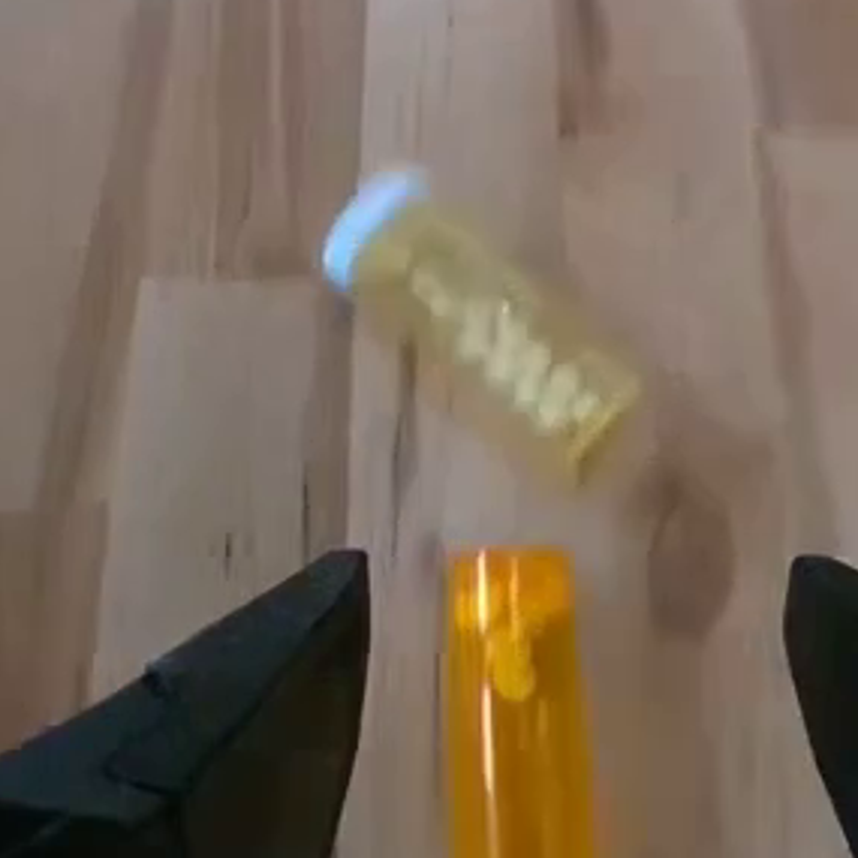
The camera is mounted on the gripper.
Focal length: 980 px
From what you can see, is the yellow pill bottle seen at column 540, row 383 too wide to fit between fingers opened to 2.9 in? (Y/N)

N

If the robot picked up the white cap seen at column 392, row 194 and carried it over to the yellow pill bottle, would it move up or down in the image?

down

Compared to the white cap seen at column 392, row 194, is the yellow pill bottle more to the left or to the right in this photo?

right

